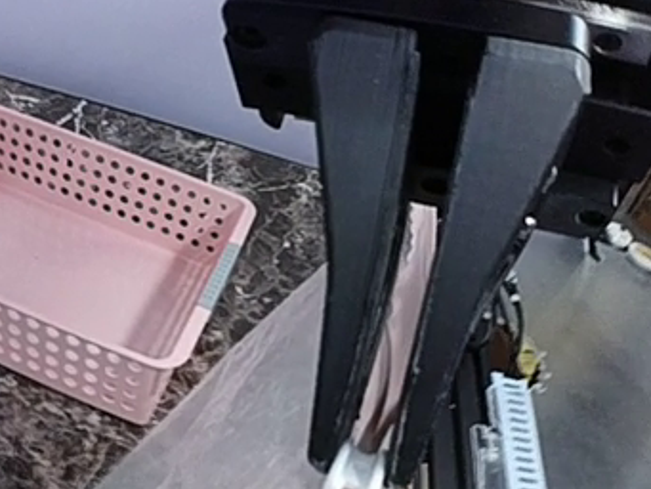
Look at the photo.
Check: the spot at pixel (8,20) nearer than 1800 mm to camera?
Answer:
Yes.
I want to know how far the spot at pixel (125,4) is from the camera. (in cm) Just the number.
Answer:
74.7
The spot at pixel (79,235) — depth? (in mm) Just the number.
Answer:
567
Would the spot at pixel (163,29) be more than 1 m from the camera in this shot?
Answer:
No.
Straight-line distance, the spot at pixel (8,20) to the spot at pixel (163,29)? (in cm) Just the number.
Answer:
22.1
